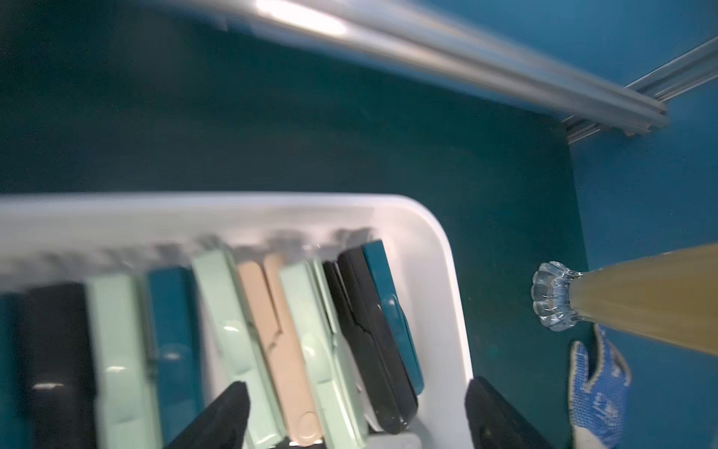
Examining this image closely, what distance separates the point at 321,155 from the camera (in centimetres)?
25.1

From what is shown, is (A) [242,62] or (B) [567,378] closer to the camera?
(A) [242,62]

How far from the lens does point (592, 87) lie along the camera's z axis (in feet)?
0.94

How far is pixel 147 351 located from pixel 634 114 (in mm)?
567

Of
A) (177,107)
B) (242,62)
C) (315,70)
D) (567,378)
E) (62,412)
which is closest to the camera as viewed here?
(62,412)

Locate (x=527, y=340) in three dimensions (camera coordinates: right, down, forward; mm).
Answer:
(227, 133, 331)

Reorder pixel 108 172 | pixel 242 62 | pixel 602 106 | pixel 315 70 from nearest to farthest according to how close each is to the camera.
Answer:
pixel 108 172
pixel 242 62
pixel 315 70
pixel 602 106

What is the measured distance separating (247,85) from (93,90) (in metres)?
0.11

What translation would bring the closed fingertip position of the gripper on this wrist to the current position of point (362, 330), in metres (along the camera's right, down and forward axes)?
(0.005, 0.023, 0.107)

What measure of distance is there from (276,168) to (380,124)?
0.13 m

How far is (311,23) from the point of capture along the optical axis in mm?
177

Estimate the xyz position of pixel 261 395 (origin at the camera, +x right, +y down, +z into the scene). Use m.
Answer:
(-0.065, 0.106, 0.175)

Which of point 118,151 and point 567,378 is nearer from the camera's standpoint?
point 118,151

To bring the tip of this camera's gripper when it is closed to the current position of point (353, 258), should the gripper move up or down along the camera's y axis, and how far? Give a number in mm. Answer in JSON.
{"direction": "up", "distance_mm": 30}

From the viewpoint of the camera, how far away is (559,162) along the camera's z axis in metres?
0.40

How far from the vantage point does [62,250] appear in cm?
14.6

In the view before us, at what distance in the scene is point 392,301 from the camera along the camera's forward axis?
21.4cm

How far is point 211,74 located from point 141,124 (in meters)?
0.07

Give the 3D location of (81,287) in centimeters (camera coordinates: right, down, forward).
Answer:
(-16.1, 3.0, 14.7)

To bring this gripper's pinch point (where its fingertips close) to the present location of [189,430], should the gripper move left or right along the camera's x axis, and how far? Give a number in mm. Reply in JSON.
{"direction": "left", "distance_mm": 47}

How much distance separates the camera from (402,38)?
0.20 meters

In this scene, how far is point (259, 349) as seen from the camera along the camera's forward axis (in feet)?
0.59

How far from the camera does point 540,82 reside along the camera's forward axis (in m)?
0.26

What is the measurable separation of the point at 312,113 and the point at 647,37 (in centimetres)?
37.1

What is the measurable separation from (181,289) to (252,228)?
2.24 inches

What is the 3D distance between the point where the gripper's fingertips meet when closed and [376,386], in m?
0.12

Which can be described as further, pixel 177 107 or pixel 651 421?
pixel 651 421
